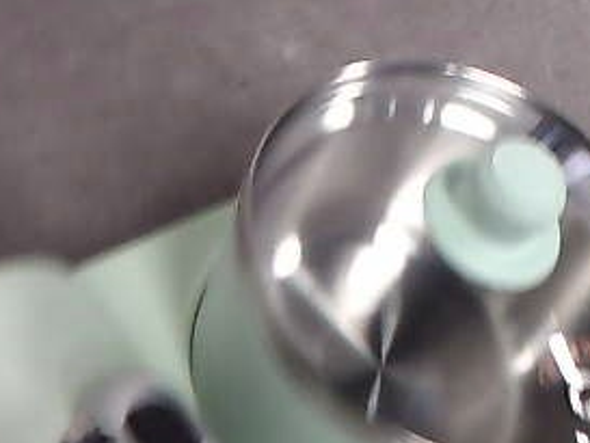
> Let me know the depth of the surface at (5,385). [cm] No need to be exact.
32 cm.
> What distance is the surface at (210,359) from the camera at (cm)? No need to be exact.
35 cm.
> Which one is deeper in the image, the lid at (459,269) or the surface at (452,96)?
The surface at (452,96).
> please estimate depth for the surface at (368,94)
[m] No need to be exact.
0.35 m.
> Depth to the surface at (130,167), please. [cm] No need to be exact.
49 cm.
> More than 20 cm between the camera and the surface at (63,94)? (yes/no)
Yes.
